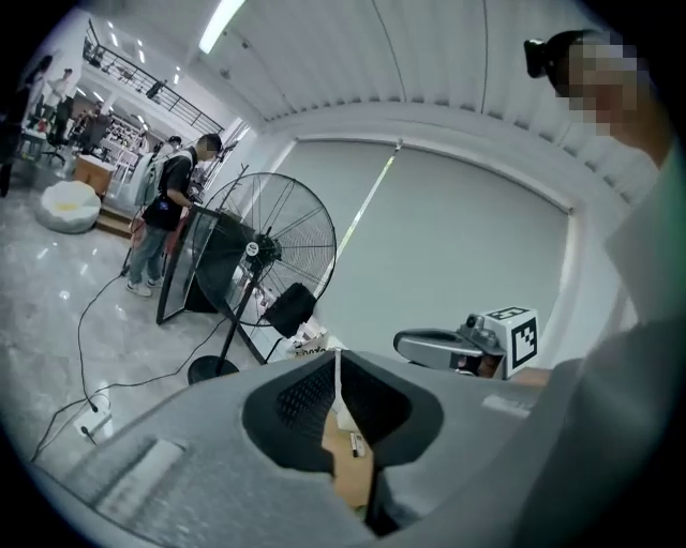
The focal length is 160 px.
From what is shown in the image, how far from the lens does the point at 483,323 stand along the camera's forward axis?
0.20m

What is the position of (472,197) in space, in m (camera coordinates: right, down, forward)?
(1.063, -0.599, 1.033)

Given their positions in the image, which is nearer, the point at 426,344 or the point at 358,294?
the point at 426,344

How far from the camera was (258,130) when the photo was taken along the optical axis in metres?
2.44

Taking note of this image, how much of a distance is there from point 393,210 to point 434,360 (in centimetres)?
136.4

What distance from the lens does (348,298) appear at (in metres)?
1.35

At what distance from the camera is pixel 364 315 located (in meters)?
1.26

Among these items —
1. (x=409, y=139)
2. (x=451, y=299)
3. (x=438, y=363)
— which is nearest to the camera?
(x=438, y=363)

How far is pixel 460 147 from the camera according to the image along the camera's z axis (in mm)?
1016

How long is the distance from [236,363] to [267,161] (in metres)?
2.65

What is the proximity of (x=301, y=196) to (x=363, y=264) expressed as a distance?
783 mm

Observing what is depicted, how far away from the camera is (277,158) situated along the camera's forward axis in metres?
2.13

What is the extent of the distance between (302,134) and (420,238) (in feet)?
7.70

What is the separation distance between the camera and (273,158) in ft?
6.89

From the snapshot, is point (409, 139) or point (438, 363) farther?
point (409, 139)

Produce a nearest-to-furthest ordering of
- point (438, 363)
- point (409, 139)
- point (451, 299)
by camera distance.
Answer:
point (438, 363)
point (451, 299)
point (409, 139)

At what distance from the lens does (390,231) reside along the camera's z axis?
1287mm

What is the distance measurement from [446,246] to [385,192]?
72.3 cm

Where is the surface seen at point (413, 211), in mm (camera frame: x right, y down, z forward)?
(599, -497, 1232)

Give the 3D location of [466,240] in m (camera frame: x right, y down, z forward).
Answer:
(0.937, -0.231, 1.018)

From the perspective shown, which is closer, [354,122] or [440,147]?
[440,147]

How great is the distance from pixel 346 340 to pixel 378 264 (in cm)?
68.2

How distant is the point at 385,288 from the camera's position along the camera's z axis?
123.0 centimetres
